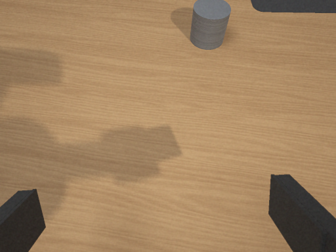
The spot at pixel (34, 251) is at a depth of 16 cm.
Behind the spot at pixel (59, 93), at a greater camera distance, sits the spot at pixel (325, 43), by 5 cm.
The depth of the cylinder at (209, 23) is 24 cm.
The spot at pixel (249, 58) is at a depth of 27 cm.
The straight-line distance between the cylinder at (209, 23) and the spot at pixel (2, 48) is 23 cm.
